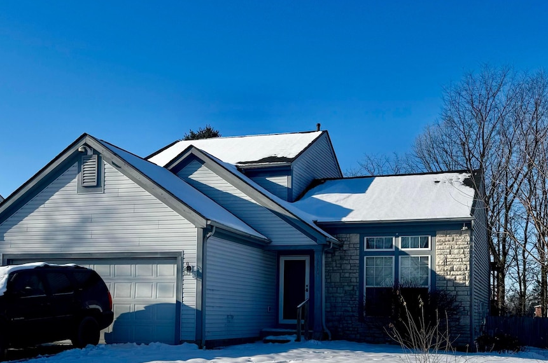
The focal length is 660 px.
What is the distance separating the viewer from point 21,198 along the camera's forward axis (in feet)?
53.7

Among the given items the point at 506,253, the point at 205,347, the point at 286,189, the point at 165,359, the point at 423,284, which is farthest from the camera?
the point at 506,253

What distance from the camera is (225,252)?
1562 centimetres

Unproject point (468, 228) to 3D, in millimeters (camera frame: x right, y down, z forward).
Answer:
(4988, 1210, 16859)

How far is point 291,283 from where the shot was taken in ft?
61.1

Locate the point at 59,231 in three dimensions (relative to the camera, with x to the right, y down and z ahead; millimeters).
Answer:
(-5182, 1216, 15995)

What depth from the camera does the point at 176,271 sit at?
14.8 m

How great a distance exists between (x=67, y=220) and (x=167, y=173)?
3.23m

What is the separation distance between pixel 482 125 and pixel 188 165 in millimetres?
15838

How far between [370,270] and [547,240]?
11300 millimetres

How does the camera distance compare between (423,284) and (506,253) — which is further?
(506,253)

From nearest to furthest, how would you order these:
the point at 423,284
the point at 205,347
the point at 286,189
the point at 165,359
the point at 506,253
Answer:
the point at 165,359 < the point at 205,347 < the point at 423,284 < the point at 286,189 < the point at 506,253

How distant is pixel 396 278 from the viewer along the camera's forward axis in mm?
17436

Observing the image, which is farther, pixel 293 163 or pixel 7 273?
pixel 293 163

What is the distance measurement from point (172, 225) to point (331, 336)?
553cm

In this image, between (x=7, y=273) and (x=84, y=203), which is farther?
(x=84, y=203)

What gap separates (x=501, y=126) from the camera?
27.8 metres

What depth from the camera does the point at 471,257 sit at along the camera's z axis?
16.9 metres

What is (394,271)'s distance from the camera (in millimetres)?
17487

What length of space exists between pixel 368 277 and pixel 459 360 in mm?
5757

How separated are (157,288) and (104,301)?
4.49ft

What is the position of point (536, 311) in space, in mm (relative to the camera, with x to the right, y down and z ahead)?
(14605, 7213, 36303)

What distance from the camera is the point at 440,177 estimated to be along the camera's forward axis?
20603 mm
